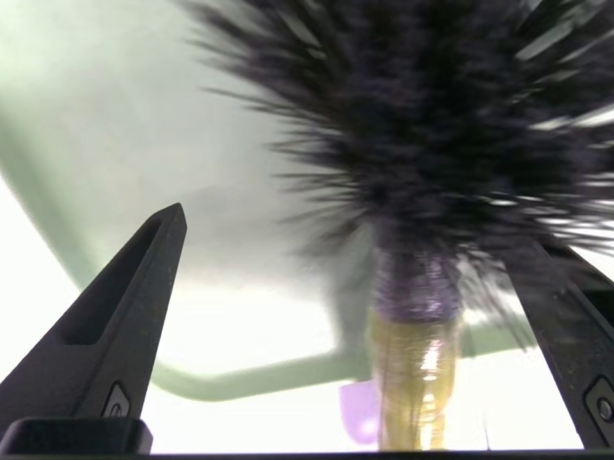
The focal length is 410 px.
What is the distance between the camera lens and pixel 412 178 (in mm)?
113

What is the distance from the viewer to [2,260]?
16.3 centimetres

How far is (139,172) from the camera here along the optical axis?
0.141 meters

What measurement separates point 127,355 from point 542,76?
126mm

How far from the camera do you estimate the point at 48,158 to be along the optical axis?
14.1cm

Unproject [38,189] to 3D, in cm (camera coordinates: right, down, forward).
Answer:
(-9.6, -1.4, 14.6)

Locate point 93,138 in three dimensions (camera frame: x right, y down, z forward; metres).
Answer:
(-0.071, -0.031, 0.137)

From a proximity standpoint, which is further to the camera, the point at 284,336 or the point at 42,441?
the point at 284,336

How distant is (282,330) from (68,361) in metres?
0.102

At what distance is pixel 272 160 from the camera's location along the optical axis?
0.447 ft

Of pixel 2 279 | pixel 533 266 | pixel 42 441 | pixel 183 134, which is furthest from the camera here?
pixel 2 279

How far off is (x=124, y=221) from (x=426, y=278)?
107mm

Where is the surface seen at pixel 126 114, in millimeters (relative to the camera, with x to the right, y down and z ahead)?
(-58, -37, 133)

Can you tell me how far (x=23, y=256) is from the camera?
16.1 cm

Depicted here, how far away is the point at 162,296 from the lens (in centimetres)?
10.4

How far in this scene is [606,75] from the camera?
0.116m

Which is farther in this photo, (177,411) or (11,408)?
(177,411)

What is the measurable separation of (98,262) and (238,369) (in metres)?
0.072

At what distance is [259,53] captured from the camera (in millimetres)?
119

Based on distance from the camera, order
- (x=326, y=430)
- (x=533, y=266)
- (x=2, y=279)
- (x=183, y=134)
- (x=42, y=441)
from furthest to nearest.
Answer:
(x=326, y=430) → (x=2, y=279) → (x=183, y=134) → (x=533, y=266) → (x=42, y=441)

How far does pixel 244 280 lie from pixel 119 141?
6.5cm

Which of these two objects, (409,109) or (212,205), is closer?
(409,109)
